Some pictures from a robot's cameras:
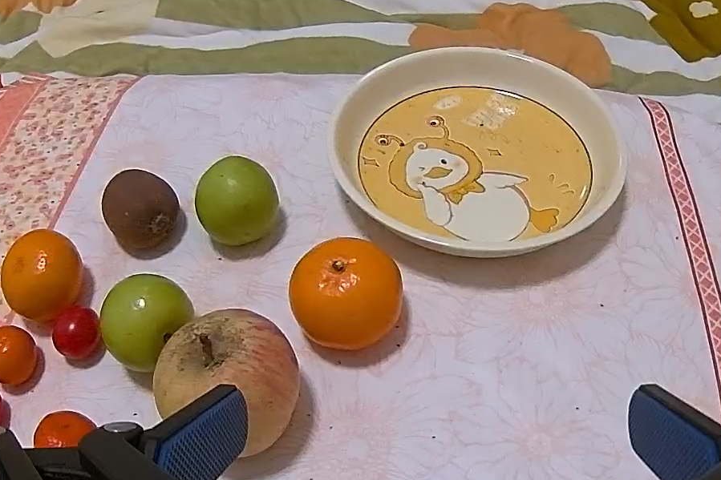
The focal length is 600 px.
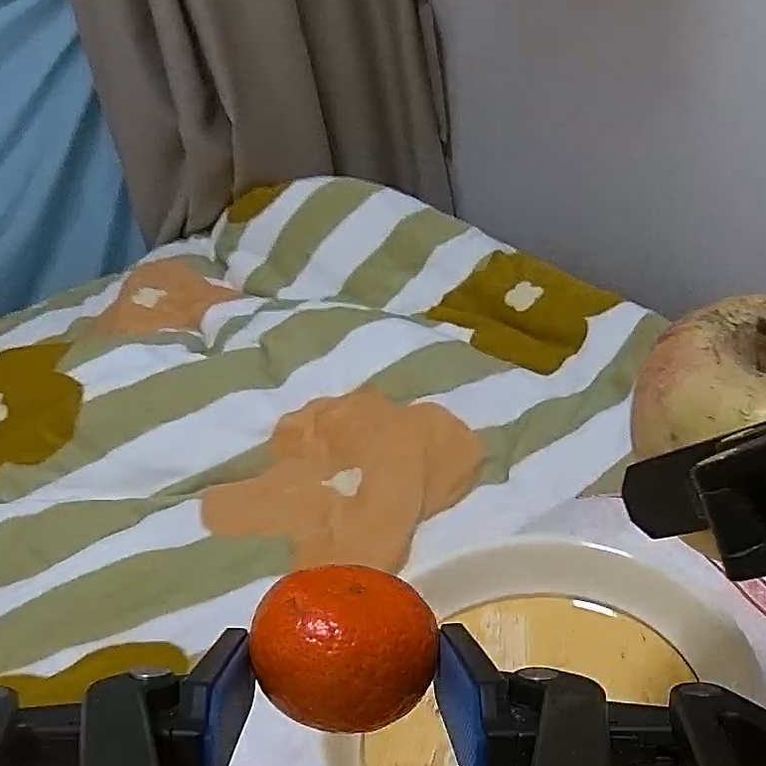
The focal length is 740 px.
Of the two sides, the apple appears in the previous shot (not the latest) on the left.
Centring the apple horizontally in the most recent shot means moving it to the left.
